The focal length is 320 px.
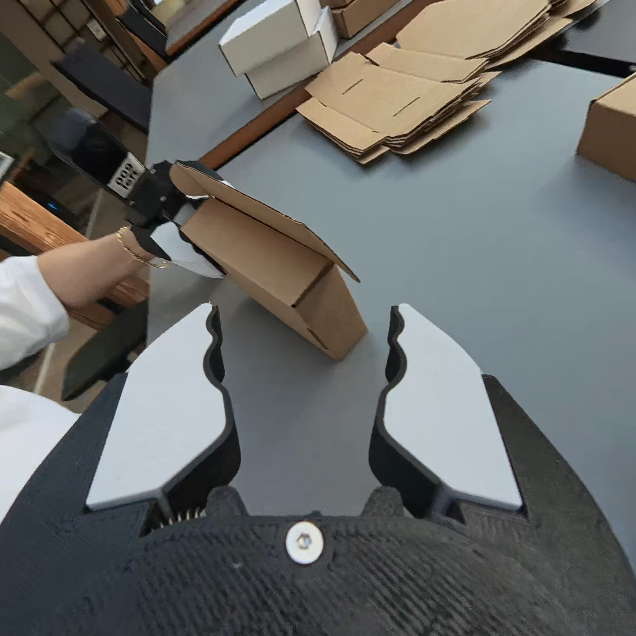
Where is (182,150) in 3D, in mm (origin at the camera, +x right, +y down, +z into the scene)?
(-298, -367, 685)

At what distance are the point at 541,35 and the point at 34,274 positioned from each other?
2.246 ft

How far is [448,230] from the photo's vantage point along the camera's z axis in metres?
0.305

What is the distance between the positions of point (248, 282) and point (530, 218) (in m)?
0.242

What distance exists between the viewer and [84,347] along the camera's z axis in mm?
531

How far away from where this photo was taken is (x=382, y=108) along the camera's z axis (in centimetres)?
45.2

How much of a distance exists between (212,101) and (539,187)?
797 mm

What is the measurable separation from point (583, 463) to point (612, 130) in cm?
24.7

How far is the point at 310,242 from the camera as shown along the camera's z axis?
0.200 m

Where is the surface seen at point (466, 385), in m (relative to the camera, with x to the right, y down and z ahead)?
(0.040, 0.018, 0.086)

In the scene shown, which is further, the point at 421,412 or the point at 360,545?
the point at 421,412

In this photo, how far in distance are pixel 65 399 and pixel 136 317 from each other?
0.545 ft

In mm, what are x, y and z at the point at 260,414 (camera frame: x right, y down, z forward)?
(-53, 88, 283)

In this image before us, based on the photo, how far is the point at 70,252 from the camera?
0.402m

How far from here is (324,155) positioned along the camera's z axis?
1.555ft

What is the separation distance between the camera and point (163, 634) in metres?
0.039

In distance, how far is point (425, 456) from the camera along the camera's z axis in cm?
6.7

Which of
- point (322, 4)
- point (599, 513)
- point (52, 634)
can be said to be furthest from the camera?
point (322, 4)

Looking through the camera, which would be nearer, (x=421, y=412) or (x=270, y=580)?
(x=270, y=580)

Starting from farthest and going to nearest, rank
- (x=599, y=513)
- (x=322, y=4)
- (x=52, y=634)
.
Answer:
(x=322, y=4), (x=599, y=513), (x=52, y=634)

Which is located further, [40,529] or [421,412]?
[421,412]

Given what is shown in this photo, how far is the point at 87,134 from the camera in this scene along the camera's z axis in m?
0.252

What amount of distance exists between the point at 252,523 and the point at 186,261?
272 millimetres
